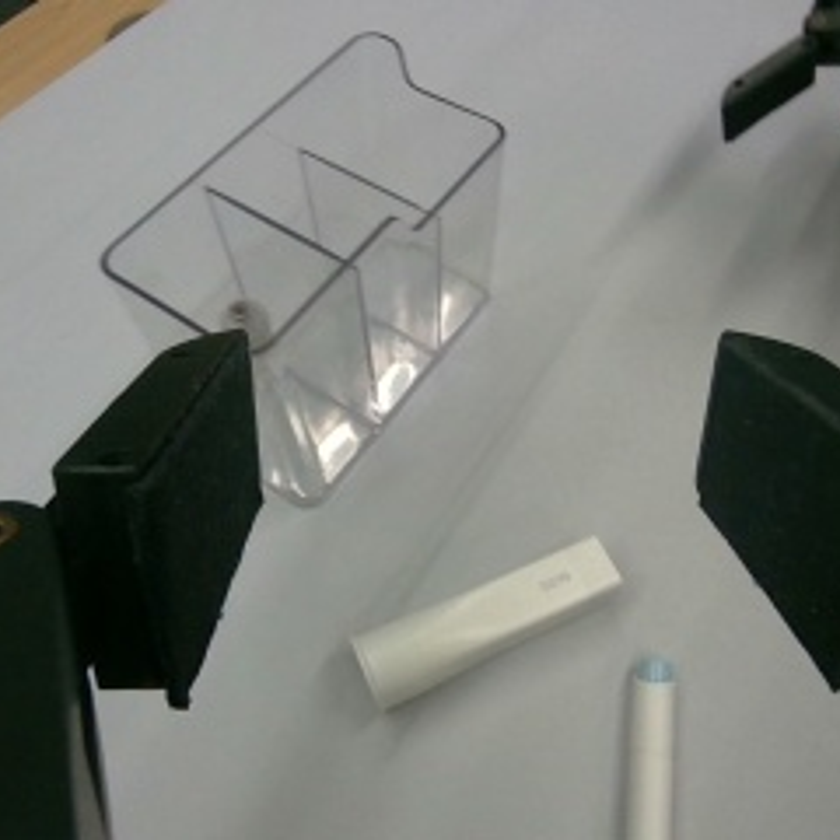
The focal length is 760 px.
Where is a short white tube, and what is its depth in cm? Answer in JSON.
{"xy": [488, 621], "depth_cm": 24.2}
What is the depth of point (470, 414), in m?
0.304
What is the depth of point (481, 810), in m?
0.234
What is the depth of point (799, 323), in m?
0.321
